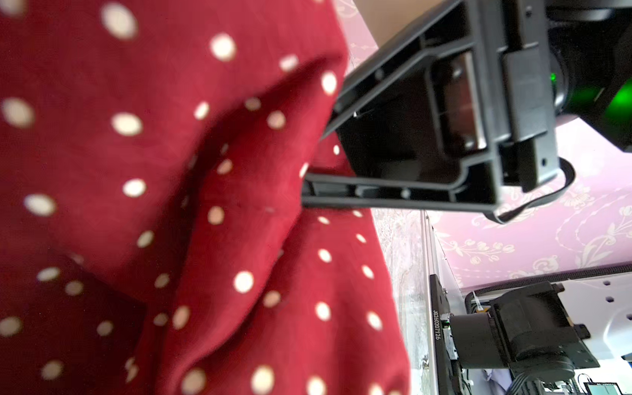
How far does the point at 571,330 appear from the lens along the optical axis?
11.15 inches

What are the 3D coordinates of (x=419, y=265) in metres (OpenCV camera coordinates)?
(0.161, 0.099, 0.402)

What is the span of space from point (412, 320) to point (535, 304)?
0.164m

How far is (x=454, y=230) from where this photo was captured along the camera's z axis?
646 mm

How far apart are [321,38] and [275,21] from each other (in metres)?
0.010

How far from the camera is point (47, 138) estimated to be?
0.134 feet

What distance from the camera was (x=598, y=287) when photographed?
29.2cm

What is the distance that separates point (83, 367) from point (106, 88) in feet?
0.201

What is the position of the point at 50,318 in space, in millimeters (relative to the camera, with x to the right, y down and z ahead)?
(-60, 26, 57)

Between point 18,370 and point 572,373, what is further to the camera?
point 572,373

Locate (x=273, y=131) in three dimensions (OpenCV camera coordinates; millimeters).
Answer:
(-9, -13, 54)

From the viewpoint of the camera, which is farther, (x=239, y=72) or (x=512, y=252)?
(x=512, y=252)

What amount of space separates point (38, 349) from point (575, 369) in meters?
0.453

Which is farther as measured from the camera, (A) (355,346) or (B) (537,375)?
(B) (537,375)

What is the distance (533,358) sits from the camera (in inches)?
11.96

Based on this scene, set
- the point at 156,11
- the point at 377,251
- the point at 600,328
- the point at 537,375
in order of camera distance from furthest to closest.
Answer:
the point at 537,375, the point at 600,328, the point at 377,251, the point at 156,11

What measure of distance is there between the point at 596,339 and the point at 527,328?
55 millimetres

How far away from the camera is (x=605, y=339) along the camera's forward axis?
0.879 ft

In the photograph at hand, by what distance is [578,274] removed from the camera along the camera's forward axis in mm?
608

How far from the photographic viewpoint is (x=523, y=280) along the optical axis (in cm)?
65.8

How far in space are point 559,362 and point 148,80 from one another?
1.407 feet

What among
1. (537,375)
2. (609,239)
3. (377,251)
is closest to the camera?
(377,251)

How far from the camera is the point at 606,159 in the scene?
0.492 meters
